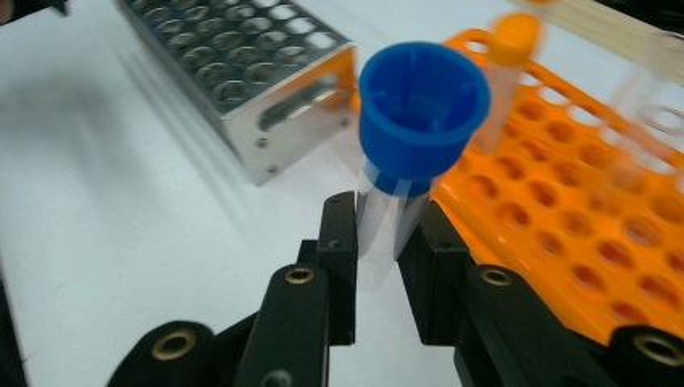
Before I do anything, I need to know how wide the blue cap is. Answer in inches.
Approximately 0.7 in.
